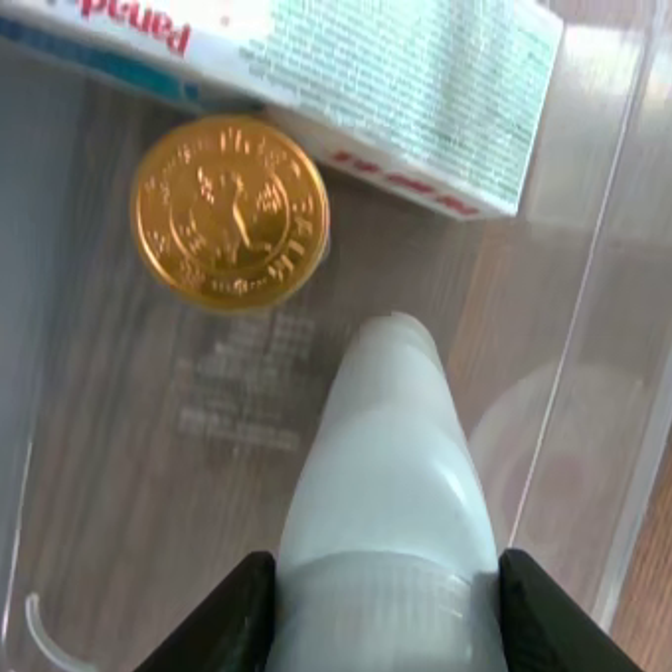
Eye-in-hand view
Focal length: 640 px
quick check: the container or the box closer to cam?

Looking at the container and the box, the camera sits closer to the box.

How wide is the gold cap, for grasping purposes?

The true width of the gold cap is 1.5 inches.

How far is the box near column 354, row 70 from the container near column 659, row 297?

The container lies at a distance from the box of about 4.9 inches.

